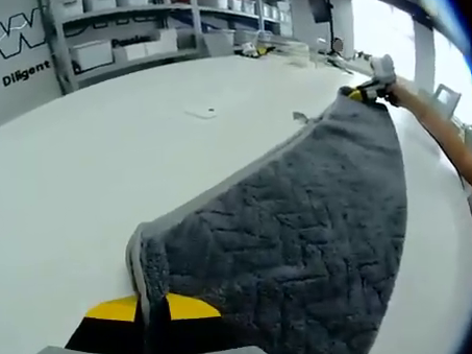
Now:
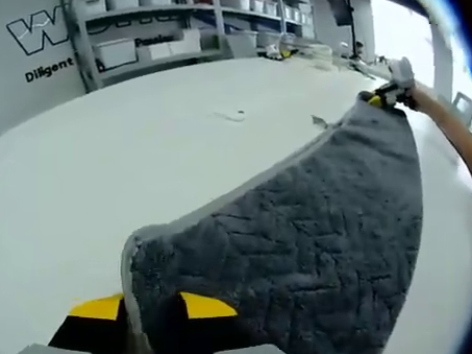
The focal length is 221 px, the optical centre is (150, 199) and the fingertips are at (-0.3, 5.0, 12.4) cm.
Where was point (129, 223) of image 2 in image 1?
[115, 224]
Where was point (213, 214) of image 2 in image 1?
[197, 211]
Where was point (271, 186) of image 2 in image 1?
[254, 181]
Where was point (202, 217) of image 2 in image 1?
[186, 214]
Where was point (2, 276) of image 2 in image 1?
out of view
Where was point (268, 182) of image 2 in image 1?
[251, 176]
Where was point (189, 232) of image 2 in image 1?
[175, 230]
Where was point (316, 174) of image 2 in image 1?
[298, 168]
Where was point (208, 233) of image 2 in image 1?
[193, 230]
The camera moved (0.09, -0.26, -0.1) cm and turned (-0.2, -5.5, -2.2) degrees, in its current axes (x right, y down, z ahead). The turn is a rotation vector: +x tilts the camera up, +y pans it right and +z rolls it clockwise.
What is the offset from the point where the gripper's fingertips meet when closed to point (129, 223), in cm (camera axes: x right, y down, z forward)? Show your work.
Match in image 1: (115, 224)
Lens distortion: small
Without the rotation = (115, 224) rotated by (0.2, 5.5, 2.2) degrees = (136, 222)
Parallax in x = 136 − 129 = 7 px, too small to triangulate
Depth by eye ≈ 18.4 cm
Right of the camera = (x − centre x) × depth ÷ focal length = (129 − 150) × 18.4 ÷ 221 = -1.7 cm
Down from the camera = (y − centre y) × depth ÷ focal length = (223 − 199) × 18.4 ÷ 221 = 2.0 cm
From the fingertips = (right, down, depth) − fingertips = (-1.7, 2.0, 18.4) − (-0.3, 5.0, 12.4) = (-1.4, -3.0, 6.0) cm
Between the fingers? no
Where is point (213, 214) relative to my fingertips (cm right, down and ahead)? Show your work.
Match in image 1: (197, 211)
Lens distortion: small
Without the rotation = (197, 211) rotated by (0.2, 5.5, 2.2) degrees = (219, 213)
Parallax in x = 219 − 213 = 6 px, too small to triangulate
Depth by eye ≈ 16.2 cm
Right of the camera = (x − centre x) × depth ÷ focal length = (213 − 150) × 16.2 ÷ 221 = 4.6 cm
Down from the camera = (y − centre y) × depth ÷ focal length = (214 − 199) × 16.2 ÷ 221 = 1.1 cm
From the fingertips = (right, down, depth) − fingertips = (4.6, 1.1, 16.2) − (-0.3, 5.0, 12.4) = (4.9, -3.9, 3.8) cm
Between the fingers? no
